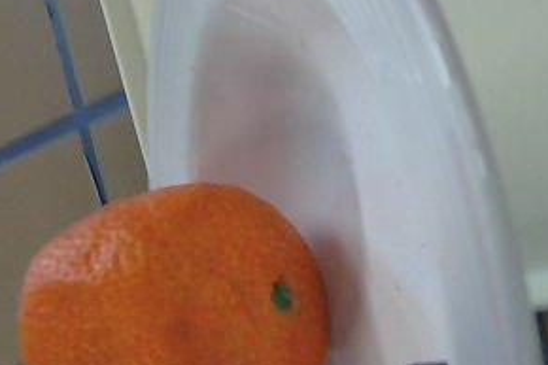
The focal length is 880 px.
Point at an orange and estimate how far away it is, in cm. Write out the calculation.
Pixel: (174, 322)
Edge pixels: (23, 360), (323, 291)
Size in pixels = sqrt((323 - 23)**2 + (360 - 291)**2) = 308 px
Actual size ~ 8.1 cm
Depth = focal length * actual size / size in pixels = 880 * 8.1 / 308 = 23.1 cm
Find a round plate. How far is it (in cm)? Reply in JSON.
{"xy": [308, 86], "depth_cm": 25.1}
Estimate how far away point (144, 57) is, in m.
0.403
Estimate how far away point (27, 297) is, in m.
0.229
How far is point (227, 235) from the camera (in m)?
0.237
